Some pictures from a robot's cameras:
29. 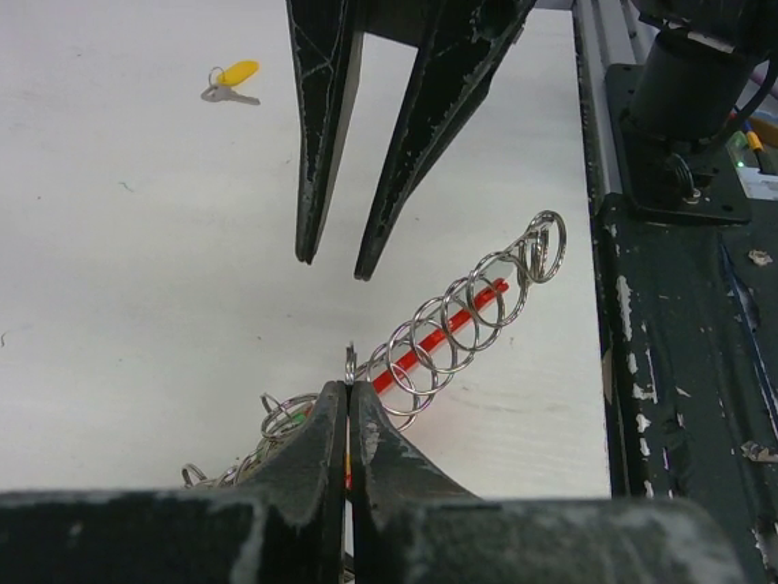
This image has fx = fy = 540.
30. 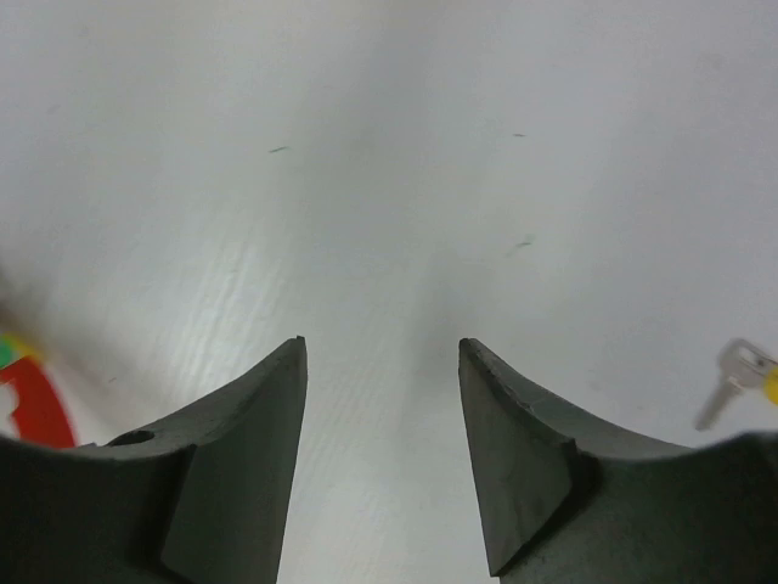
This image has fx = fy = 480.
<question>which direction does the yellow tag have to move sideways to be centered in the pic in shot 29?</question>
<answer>right</answer>
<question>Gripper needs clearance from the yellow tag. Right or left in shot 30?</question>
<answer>left</answer>
